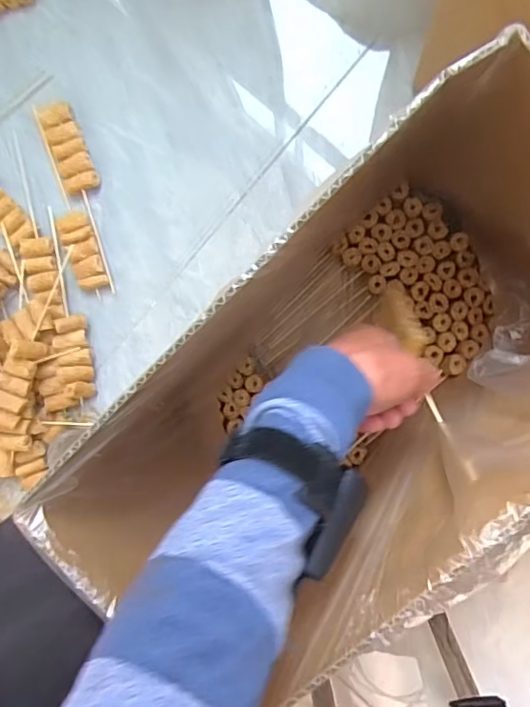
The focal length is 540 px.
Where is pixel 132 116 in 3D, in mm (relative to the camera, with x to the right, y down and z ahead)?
(-153, -275, 629)

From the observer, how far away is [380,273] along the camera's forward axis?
0.548m

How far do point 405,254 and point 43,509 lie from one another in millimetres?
402

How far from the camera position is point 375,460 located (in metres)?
0.555

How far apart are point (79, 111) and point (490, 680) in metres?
0.817

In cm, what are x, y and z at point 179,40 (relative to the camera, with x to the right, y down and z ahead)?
(-9.7, -35.7, 61.8)

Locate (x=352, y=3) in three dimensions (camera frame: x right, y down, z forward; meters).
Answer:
(0.090, -0.361, 0.560)

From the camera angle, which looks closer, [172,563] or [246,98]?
[172,563]

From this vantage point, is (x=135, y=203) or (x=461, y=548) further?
(x=135, y=203)

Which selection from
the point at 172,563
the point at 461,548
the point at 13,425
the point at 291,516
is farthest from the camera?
the point at 13,425

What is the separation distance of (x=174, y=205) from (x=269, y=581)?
48.0 centimetres

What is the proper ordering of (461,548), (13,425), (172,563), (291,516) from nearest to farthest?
(172,563) → (291,516) → (461,548) → (13,425)

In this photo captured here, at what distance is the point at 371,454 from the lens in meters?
0.561

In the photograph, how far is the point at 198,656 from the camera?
0.213 m

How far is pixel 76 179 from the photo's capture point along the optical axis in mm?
633

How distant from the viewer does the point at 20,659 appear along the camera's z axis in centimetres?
35.6

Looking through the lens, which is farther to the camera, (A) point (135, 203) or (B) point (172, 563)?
(A) point (135, 203)

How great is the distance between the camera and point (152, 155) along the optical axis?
0.631 meters

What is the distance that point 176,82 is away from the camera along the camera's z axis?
2.045ft

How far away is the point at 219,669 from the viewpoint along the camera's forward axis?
0.216 metres

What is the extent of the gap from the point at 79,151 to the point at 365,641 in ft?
1.914

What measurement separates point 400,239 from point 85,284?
361mm

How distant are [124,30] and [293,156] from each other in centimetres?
24.4
